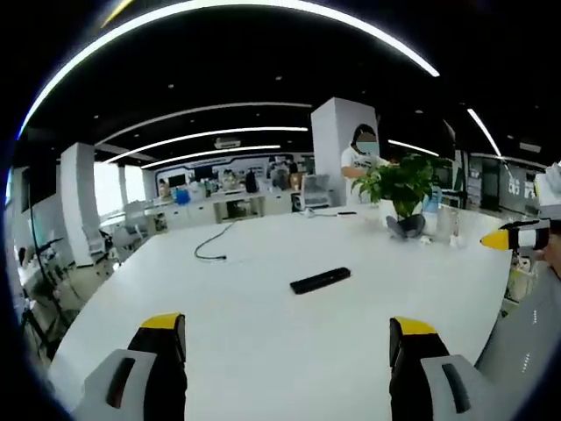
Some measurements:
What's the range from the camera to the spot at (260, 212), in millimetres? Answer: around 2934 mm
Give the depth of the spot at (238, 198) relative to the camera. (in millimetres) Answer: around 2747 mm
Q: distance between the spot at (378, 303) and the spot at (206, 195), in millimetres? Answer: around 3404 mm
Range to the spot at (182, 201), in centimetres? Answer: around 276.2 cm
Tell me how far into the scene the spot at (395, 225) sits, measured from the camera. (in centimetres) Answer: around 58.5 cm
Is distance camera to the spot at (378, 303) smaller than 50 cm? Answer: yes
